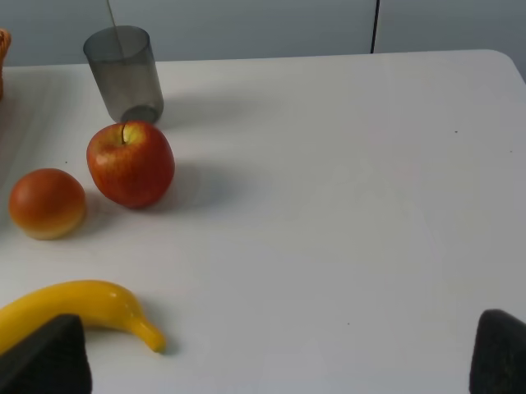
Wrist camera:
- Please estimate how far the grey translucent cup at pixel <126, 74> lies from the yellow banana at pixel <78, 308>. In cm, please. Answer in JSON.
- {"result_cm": 25.8}
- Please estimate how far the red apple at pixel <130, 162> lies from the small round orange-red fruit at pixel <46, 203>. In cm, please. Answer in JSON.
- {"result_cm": 7.9}
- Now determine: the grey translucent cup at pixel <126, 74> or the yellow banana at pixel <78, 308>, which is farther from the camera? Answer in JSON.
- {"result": "grey translucent cup"}
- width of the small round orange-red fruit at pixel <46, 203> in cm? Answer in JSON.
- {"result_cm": 6.4}
